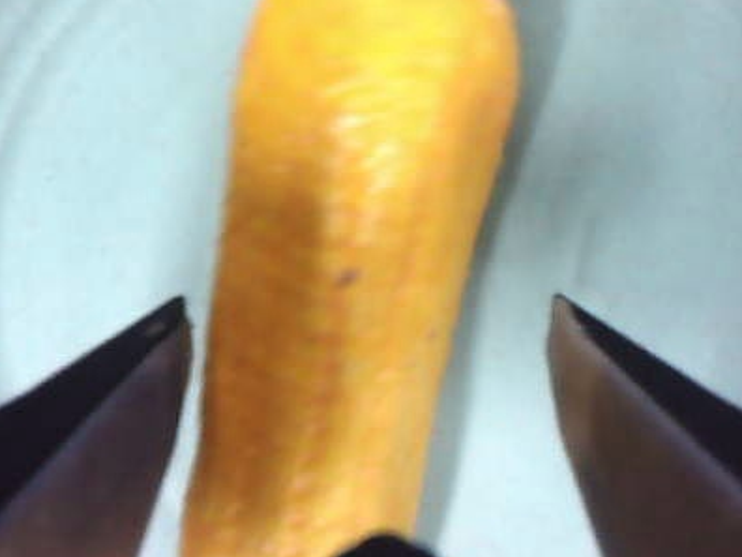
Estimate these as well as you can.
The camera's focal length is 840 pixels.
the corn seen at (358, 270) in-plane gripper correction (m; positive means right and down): (-0.002, -0.016)
